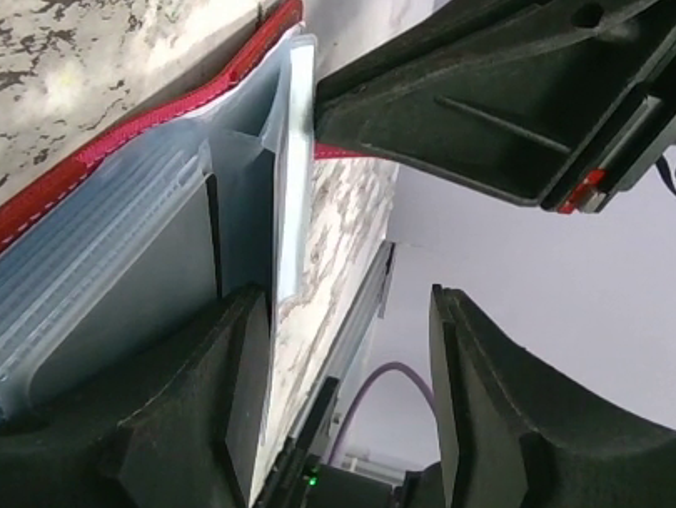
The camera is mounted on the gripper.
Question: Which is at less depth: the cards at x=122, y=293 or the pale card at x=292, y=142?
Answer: The closer one is the cards.

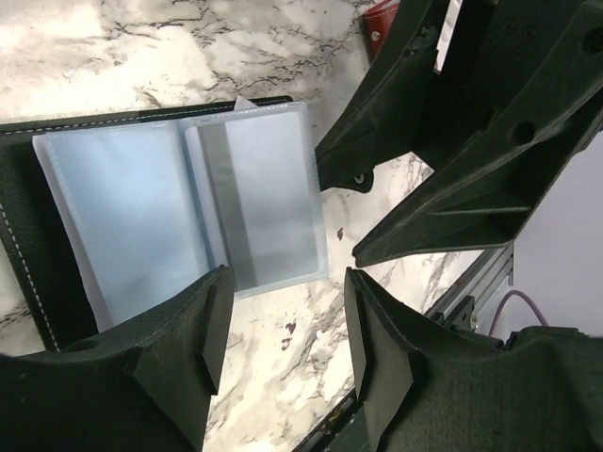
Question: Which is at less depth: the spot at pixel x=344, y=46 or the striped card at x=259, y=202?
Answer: The closer one is the striped card at x=259, y=202.

